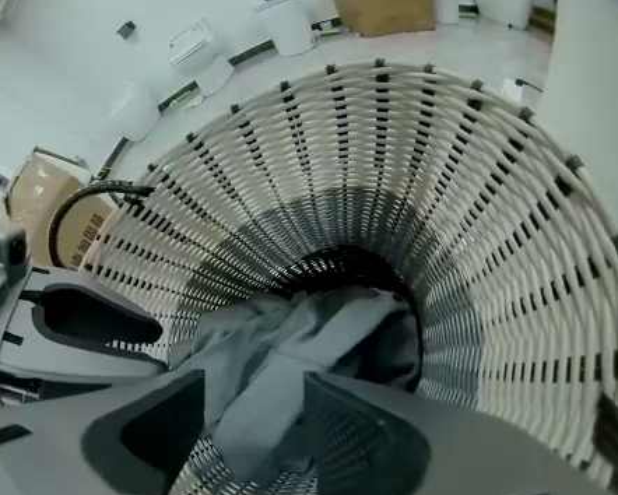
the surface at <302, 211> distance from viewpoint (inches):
11.2
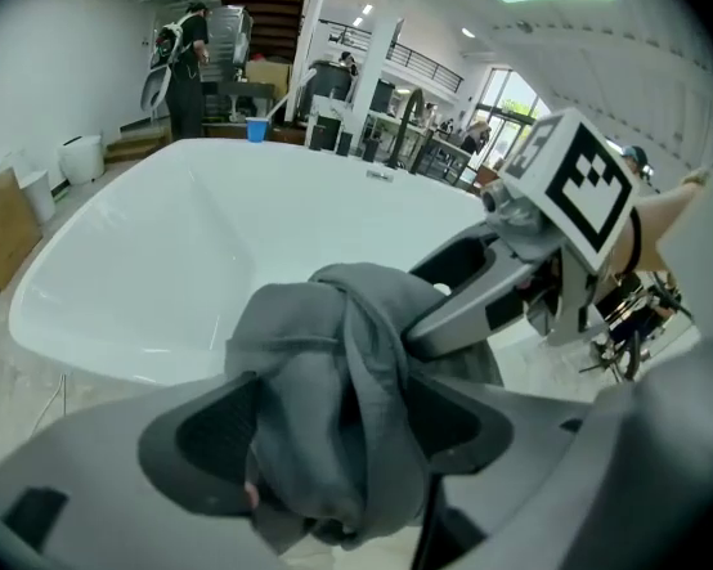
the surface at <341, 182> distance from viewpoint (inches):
24.9
